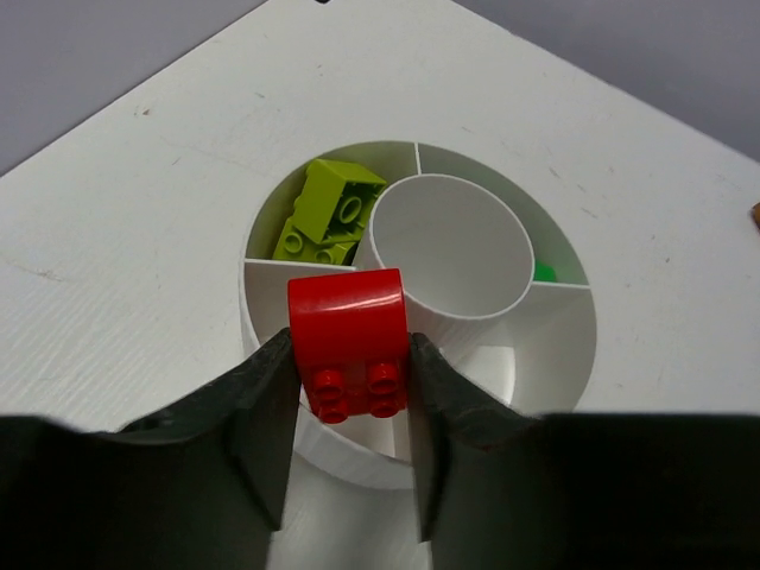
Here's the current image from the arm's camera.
1. If you pull the dish at pixel (540, 358) toward the centre of the photo, on which side of it are you, right or left?
left
2. If the dish at pixel (540, 358) swapped spots with whatever lies at the centre of the frame, would the dish at pixel (540, 358) head right or left?
left
